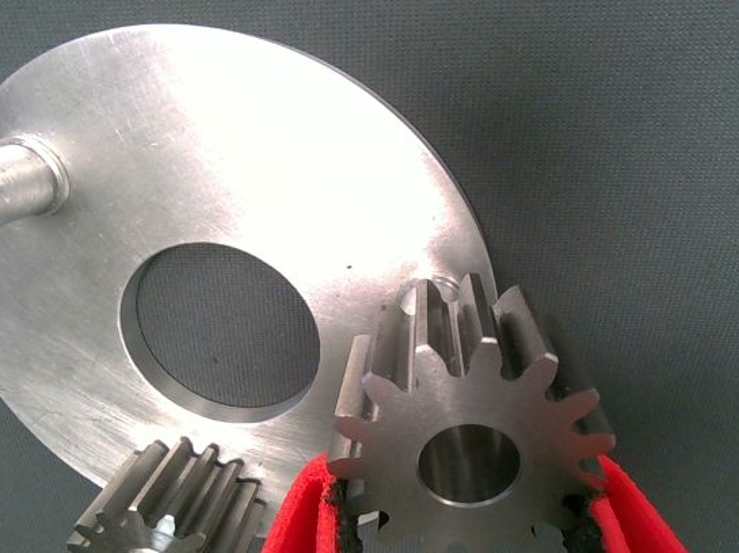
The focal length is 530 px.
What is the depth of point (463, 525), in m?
0.081
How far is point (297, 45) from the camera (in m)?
0.105
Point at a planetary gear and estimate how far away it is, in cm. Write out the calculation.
Location: (461, 441)
Endpoints: (379, 323), (533, 531)
Apparent size = sqrt((533 - 379)^2 + (531 - 323)^2) = 259 px
True size ≈ 4.0 cm
Depth = focal length * true size / apparent size = 530 * 4.0 / 259 = 8.2 cm
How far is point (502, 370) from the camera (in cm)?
7.2
